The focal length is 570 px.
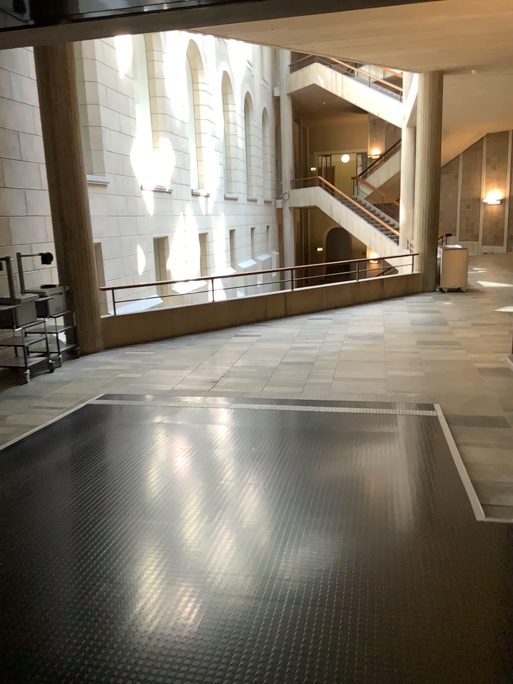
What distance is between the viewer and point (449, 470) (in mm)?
3924

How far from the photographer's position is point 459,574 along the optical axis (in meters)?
2.66

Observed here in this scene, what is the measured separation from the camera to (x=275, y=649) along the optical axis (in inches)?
86.6

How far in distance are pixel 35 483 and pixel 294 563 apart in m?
1.91

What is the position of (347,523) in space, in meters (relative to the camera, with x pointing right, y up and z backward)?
(0.51, -1.06, -3.17)

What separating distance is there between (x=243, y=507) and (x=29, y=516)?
126 centimetres

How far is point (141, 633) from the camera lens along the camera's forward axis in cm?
230

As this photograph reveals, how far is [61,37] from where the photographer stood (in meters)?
3.27

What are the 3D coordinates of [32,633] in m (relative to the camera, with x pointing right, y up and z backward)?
(-0.91, -1.21, -2.31)

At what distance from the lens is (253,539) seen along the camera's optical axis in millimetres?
3037

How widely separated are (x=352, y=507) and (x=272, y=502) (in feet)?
1.59

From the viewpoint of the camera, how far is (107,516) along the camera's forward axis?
331cm

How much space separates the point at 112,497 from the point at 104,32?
2800mm

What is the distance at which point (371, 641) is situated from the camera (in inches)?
87.6

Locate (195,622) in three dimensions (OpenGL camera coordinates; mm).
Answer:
(-251, -1199, -2361)

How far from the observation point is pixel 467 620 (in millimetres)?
2348
